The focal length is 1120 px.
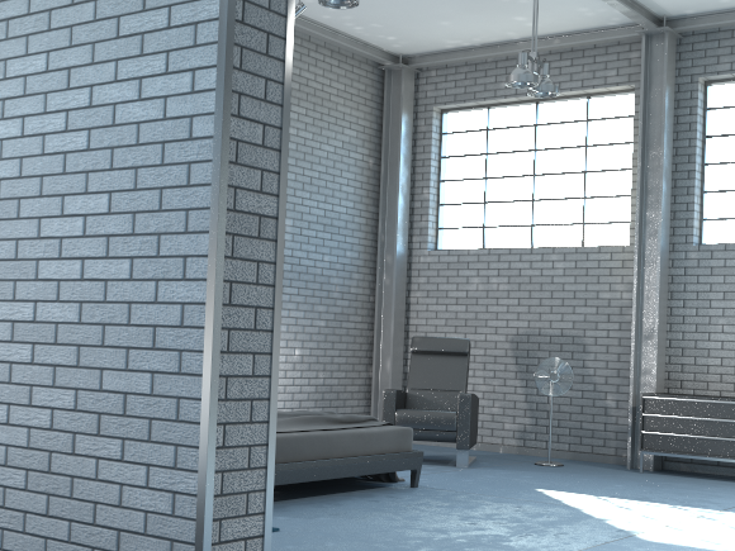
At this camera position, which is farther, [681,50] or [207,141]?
[681,50]

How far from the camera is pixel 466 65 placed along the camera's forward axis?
11.5 m

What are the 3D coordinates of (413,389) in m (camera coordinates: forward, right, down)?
(10.05, 0.41, 1.02)

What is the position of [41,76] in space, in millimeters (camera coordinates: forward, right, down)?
(3904, -1128, -686)

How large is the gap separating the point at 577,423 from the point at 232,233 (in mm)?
7636

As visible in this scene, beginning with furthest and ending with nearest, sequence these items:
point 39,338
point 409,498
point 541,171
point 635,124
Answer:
point 541,171, point 635,124, point 409,498, point 39,338

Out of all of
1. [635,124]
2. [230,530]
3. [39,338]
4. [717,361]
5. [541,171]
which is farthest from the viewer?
[541,171]

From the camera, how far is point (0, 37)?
4059mm

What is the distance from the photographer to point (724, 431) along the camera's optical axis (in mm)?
9181

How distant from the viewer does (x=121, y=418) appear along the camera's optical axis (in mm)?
3546

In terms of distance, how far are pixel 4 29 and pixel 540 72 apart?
6050 millimetres

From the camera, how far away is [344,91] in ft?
37.2

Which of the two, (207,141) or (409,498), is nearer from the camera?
(207,141)

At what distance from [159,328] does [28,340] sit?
0.64m

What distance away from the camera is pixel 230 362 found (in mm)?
3398

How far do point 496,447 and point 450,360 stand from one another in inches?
52.9

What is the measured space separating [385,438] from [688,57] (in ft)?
15.9

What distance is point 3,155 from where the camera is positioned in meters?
4.00

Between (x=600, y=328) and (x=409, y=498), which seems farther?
(x=600, y=328)

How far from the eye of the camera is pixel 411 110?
1173 centimetres

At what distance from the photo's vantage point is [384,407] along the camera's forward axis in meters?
9.50

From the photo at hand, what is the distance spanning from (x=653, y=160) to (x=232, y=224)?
24.0 feet

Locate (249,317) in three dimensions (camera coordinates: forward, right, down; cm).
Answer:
(347, -37, 13)
